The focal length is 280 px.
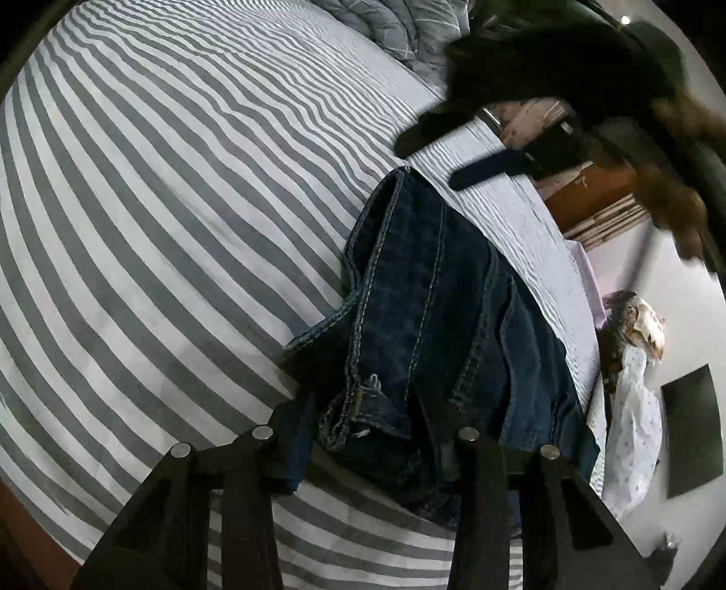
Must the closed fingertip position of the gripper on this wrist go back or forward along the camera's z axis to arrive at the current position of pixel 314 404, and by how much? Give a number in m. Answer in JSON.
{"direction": "back", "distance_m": 0.034}

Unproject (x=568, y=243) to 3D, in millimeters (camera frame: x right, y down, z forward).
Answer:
(2392, -746, 2541)

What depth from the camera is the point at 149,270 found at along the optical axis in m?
0.09

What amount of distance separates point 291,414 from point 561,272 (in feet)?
2.69

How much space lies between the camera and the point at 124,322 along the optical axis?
77 millimetres

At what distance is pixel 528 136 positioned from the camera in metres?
2.37

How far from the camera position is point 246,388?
0.10 m

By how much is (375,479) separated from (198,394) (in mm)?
85

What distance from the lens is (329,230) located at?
15.6 centimetres

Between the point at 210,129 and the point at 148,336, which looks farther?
the point at 210,129

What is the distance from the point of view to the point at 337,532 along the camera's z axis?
0.10 meters

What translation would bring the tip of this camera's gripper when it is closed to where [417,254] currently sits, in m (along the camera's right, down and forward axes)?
(0.032, -0.066, 0.029)

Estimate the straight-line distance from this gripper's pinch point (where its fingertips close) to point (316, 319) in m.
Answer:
0.04

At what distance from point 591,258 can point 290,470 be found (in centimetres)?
425.3

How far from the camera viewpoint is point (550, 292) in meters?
0.45

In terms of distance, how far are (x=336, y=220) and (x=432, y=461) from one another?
0.458 ft

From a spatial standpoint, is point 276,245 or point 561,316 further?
point 561,316

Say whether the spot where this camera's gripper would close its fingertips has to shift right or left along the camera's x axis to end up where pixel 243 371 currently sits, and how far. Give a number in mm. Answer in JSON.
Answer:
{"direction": "left", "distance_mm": 47}

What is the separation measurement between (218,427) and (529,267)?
1.521 ft

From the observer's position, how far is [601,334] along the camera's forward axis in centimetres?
168.1

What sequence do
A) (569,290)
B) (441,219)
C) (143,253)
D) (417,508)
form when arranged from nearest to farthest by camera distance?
(143,253) < (417,508) < (441,219) < (569,290)

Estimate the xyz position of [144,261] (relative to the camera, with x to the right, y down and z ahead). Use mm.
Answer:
(-90, -19, 88)

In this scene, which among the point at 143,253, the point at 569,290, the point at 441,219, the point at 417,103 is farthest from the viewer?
the point at 569,290

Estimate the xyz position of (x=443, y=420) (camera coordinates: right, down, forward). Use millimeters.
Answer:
(26, 37, 83)

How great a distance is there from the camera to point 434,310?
154 millimetres

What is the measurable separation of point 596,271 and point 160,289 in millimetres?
4023
